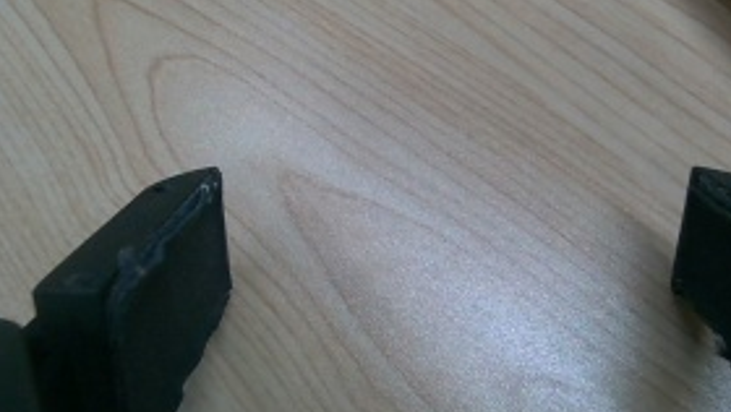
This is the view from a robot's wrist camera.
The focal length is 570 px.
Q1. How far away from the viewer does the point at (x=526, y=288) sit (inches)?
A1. 4.0 in, roughly.

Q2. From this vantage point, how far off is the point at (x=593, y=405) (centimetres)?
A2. It's 9.3 cm away.

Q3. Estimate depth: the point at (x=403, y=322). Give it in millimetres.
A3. Roughly 101 mm from the viewpoint.

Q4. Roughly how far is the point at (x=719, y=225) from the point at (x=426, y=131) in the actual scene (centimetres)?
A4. 5.8 cm

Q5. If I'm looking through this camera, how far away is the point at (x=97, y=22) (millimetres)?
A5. It's about 135 mm away.

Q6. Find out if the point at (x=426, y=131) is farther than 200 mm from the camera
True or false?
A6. False.

